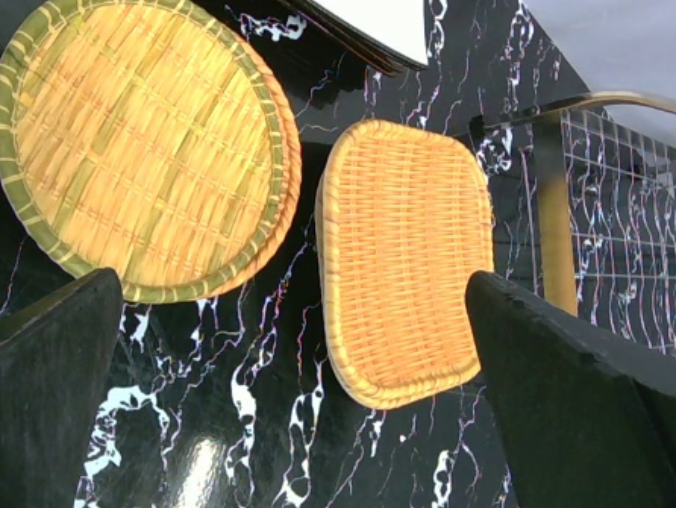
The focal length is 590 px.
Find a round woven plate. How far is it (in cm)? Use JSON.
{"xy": [143, 129], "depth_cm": 33.5}
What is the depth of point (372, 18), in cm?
42.3
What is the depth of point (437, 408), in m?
0.500
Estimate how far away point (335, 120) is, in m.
0.466
